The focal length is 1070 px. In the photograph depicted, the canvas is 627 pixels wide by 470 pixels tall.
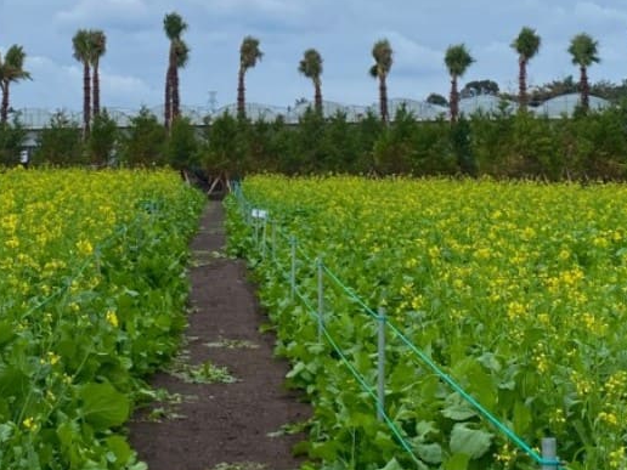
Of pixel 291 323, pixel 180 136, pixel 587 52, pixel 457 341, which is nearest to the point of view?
pixel 457 341

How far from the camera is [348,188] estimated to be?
24.0 meters

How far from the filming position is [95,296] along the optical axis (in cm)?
781

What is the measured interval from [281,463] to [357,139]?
37.7m

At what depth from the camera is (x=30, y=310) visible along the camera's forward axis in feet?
20.2

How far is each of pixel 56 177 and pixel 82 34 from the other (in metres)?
37.1

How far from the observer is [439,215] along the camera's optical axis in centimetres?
1514

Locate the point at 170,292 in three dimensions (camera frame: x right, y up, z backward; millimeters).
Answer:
(-1542, -617, -11454)

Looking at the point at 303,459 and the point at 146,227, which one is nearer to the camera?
the point at 303,459

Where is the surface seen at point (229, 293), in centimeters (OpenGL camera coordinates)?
(-107, -74, -1348)

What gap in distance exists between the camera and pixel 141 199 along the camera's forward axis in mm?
18105

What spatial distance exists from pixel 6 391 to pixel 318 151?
38.3 m

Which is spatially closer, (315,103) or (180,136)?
(180,136)

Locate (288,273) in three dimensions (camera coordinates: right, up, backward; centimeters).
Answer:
(-27, -42, -1163)

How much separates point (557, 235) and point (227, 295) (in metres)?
4.01

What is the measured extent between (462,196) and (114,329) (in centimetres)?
1340

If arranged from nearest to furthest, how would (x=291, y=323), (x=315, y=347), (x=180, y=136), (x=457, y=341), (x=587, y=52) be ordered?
(x=457, y=341)
(x=315, y=347)
(x=291, y=323)
(x=180, y=136)
(x=587, y=52)

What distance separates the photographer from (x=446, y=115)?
5773cm

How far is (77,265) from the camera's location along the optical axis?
818 cm

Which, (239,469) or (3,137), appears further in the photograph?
(3,137)

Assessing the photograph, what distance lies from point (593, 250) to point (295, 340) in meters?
4.15

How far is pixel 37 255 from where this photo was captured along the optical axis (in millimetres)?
7691

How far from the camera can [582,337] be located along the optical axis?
606cm
